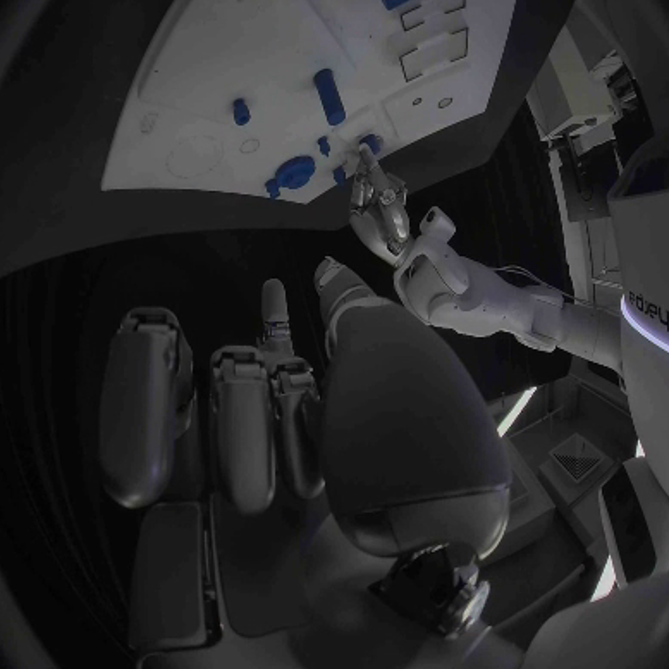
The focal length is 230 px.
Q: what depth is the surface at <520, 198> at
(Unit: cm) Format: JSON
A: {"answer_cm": 100}
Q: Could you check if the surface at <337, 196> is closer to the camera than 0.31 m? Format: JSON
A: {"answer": false}
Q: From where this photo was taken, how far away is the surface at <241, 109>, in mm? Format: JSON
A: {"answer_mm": 141}
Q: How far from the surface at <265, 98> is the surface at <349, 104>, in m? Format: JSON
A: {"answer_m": 0.11}
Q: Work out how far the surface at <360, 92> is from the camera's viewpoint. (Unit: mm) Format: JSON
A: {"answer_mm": 198}
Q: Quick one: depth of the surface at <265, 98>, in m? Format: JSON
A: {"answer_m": 0.15}
